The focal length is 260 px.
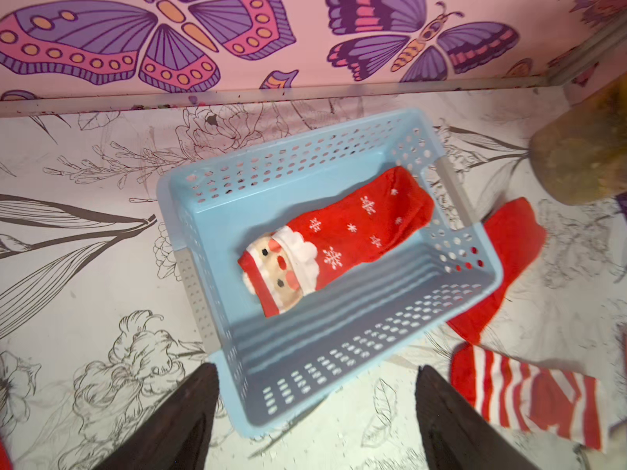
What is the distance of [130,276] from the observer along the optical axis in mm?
270

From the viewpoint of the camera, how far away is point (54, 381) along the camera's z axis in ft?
0.784

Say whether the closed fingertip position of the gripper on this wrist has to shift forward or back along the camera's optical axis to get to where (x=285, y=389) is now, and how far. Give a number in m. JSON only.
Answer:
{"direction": "forward", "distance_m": 0.139}

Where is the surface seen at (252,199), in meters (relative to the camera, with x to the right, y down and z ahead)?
(-0.071, -0.039, 0.310)

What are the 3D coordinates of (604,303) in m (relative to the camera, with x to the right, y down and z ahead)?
(0.469, 0.104, 0.418)

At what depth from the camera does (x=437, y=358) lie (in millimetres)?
328

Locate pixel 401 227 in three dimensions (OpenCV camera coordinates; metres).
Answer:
(0.109, -0.009, 0.323)

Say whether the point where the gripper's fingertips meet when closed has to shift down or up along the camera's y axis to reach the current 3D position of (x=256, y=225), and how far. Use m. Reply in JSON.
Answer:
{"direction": "up", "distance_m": 0.060}

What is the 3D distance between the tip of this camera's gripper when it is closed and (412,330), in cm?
17.6

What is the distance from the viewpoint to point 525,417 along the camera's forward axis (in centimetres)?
33.7

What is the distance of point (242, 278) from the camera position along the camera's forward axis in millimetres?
289

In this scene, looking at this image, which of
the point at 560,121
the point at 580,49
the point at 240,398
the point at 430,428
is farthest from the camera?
the point at 580,49

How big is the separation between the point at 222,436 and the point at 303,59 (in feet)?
1.364

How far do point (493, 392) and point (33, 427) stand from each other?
47.5cm

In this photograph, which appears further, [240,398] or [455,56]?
[455,56]

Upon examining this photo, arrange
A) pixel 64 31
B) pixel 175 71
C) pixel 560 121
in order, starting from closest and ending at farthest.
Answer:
1. pixel 64 31
2. pixel 175 71
3. pixel 560 121

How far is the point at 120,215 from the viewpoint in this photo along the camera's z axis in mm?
281

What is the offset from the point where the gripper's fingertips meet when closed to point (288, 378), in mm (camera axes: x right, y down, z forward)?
(-25, 79, 157)

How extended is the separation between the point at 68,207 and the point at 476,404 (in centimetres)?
49.9

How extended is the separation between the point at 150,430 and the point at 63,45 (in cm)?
34.7

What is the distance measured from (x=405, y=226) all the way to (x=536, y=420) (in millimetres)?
291

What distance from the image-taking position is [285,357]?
0.918 ft

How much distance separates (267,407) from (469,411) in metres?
0.189

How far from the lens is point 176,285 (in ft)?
0.911

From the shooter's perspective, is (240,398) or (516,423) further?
(516,423)

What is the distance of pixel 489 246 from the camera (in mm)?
281

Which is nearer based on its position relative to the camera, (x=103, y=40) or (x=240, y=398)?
(x=240, y=398)
